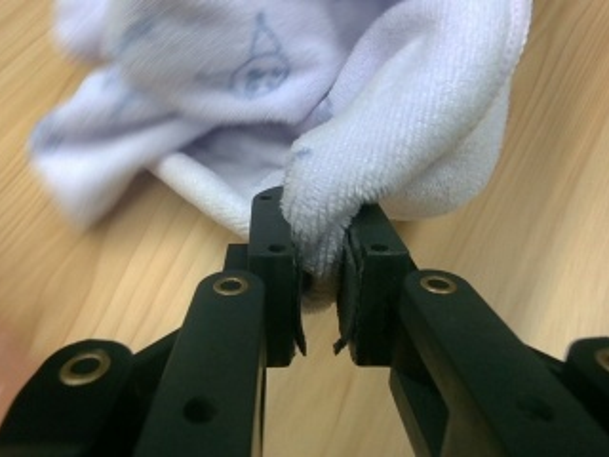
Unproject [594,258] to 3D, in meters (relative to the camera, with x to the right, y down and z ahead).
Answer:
(0.109, 0.011, 0.160)

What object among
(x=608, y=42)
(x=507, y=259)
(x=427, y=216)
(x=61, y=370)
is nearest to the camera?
(x=61, y=370)

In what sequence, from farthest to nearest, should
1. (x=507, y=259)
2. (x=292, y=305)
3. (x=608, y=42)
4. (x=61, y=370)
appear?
1. (x=608, y=42)
2. (x=507, y=259)
3. (x=292, y=305)
4. (x=61, y=370)

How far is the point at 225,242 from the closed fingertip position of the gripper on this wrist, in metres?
0.08

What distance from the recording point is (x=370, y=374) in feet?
0.49

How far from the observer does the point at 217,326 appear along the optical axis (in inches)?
2.53

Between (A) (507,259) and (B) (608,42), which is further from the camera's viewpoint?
(B) (608,42)

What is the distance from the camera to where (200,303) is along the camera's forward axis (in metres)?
0.07

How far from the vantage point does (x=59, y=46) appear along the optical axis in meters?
0.27

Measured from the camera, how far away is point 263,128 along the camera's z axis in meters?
0.18

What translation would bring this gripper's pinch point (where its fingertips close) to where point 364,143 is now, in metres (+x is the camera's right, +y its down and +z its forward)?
(0.015, -0.015, -0.010)

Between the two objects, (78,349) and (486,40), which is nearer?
(78,349)

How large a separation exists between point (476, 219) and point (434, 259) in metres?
0.03

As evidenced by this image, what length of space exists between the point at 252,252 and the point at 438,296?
3.6cm

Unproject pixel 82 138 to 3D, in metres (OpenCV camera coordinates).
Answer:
(-0.096, -0.039, 0.173)

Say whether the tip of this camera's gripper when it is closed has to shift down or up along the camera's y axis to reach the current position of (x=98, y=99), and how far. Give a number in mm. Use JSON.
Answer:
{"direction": "up", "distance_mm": 49}

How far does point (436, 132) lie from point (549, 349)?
0.10 metres

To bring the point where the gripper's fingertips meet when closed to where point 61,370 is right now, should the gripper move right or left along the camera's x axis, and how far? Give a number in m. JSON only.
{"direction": "left", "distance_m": 0.033}

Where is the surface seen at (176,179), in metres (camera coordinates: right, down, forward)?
(-0.054, -0.020, 0.171)

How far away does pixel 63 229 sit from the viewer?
0.20 m

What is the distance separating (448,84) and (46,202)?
7.89 inches

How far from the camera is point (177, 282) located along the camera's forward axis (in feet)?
0.57

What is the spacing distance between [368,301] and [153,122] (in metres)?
0.13

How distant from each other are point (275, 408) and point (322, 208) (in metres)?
0.09

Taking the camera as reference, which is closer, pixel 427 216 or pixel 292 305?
pixel 292 305

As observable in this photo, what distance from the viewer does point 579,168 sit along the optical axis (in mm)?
179

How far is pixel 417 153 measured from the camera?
0.318ft
